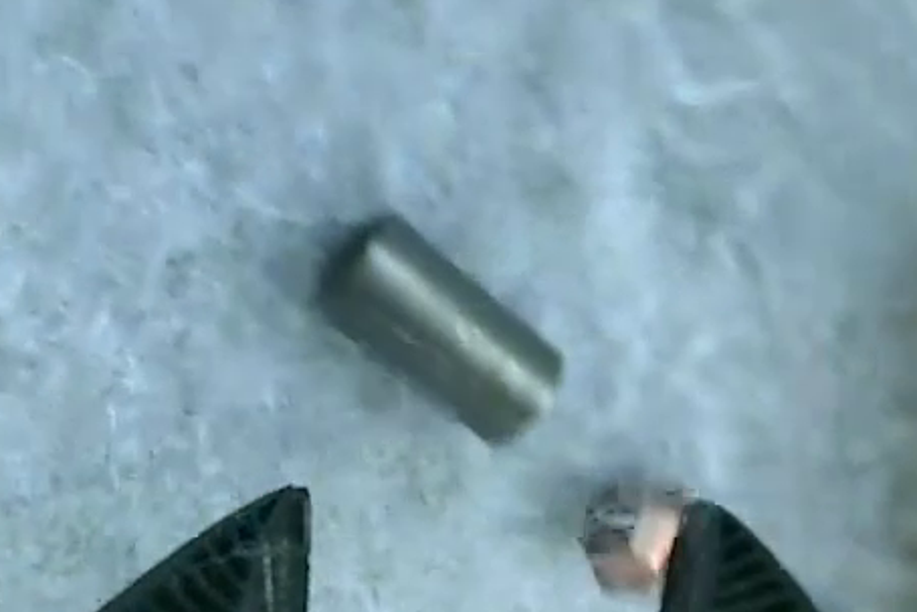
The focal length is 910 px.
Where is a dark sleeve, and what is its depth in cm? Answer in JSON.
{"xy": [441, 330], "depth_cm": 12.7}
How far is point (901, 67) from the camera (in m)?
0.133
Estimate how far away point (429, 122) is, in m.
0.133
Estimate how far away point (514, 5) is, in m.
0.129
